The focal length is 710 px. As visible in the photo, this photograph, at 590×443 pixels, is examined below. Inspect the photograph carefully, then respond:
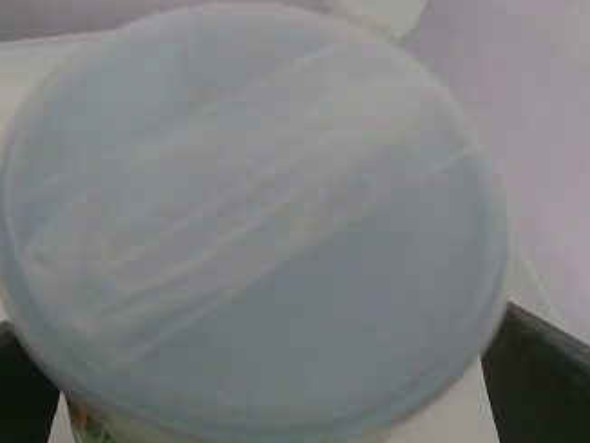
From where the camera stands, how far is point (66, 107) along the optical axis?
0.098 metres

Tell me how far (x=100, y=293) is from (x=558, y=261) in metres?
0.271

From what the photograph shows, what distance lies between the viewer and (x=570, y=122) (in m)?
0.265

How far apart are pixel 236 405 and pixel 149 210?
2.8 centimetres

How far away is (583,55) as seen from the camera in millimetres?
244

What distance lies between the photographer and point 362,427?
0.088m

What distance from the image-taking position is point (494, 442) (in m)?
0.173

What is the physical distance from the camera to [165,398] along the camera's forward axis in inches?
3.26

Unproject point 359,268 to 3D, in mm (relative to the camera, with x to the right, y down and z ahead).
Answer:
(8, 6, 93)

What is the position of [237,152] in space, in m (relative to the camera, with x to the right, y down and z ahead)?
(-0.008, -0.010, 0.099)

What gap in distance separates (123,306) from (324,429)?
0.029m

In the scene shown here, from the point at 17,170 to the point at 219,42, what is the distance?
3.7 cm

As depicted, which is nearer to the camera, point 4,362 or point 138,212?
point 138,212

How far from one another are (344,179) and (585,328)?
0.918ft

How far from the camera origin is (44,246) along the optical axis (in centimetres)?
8.8

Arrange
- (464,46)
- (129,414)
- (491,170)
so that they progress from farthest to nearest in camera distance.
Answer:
(464,46) → (491,170) → (129,414)

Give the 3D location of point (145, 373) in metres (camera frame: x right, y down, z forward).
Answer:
(-0.018, 0.018, 0.083)

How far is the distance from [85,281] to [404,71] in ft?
0.195

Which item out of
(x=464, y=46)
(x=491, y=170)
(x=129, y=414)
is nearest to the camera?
(x=129, y=414)

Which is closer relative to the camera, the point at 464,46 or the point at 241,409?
the point at 241,409

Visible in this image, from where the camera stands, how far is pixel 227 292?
8.8cm

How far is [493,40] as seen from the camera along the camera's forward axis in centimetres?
25.6

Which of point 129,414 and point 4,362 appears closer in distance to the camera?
point 129,414
